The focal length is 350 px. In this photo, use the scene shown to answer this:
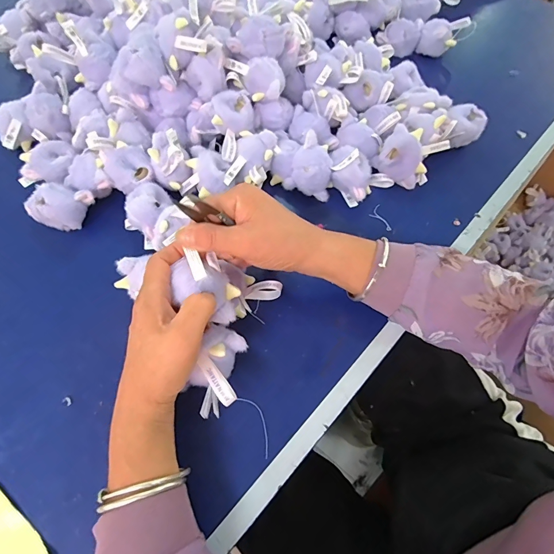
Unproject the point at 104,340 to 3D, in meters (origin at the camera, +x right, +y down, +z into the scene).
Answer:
(-0.180, 0.066, 0.367)

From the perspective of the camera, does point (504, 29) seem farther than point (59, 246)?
Yes

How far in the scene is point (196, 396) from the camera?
32.5cm

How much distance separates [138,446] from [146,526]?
5.1cm

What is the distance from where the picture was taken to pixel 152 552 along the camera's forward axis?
233 millimetres

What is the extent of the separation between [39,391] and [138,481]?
0.160 meters

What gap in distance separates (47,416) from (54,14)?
22.15 inches

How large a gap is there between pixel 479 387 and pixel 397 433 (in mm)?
119

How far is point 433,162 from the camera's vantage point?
0.459 meters

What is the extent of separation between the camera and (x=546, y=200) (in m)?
1.057

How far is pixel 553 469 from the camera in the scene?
1.227 ft

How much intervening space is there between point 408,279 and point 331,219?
146mm

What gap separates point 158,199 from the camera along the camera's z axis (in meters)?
0.398

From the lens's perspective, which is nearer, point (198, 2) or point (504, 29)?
point (198, 2)

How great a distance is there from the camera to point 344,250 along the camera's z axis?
31.7cm

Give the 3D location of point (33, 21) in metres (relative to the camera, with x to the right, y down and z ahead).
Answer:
(-0.368, -0.385, 0.532)

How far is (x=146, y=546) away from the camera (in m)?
0.234

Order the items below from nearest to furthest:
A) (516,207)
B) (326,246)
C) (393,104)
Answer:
(326,246) → (393,104) → (516,207)

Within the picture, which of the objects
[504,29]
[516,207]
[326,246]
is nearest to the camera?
[326,246]

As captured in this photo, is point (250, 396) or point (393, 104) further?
point (393, 104)

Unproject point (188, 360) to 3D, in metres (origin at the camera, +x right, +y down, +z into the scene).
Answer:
(-0.068, 0.064, 0.273)

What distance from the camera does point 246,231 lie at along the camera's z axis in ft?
0.968

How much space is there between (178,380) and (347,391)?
0.544 feet
